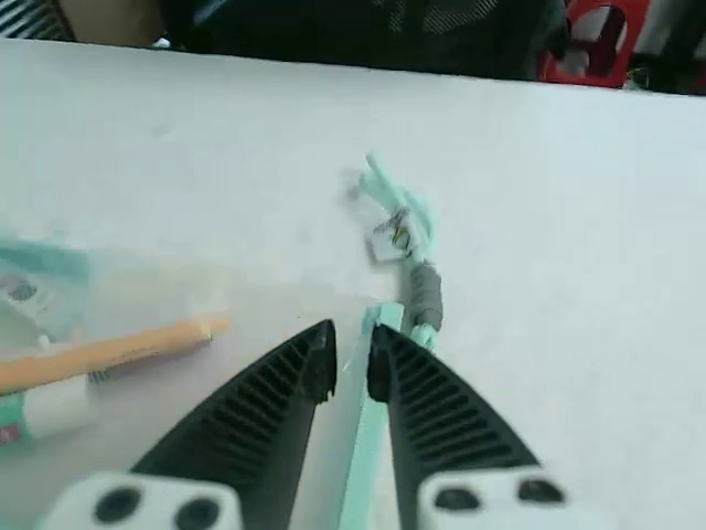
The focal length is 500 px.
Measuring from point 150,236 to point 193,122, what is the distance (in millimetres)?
122

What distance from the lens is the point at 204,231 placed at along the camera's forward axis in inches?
11.54

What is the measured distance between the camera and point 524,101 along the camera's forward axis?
0.441 m

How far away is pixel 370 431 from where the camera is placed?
218mm

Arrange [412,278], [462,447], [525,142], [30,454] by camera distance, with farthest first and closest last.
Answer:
[525,142] → [412,278] → [30,454] → [462,447]

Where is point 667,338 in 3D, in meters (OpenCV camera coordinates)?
(0.168, 0.041, 0.278)

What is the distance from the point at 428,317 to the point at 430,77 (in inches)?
11.05

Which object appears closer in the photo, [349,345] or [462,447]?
[462,447]

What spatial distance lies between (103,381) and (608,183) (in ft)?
1.149

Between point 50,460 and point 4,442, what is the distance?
2.1 cm

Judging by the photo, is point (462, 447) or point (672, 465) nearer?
point (462, 447)

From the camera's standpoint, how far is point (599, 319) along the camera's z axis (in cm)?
28.1

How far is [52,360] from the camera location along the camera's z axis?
221mm

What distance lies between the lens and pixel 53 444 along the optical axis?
0.663ft

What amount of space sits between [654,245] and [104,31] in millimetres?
1267

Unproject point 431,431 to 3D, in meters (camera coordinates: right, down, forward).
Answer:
(0.012, 0.031, 0.093)

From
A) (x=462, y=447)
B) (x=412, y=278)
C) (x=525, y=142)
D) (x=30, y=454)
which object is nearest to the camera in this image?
(x=462, y=447)

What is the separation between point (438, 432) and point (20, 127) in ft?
1.241

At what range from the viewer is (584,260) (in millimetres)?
313

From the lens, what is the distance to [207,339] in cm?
24.3

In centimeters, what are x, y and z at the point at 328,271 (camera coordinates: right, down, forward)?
(-2.2, 0.3, 28.1)

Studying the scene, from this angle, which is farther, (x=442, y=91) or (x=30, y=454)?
(x=442, y=91)

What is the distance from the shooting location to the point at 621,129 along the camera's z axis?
426mm
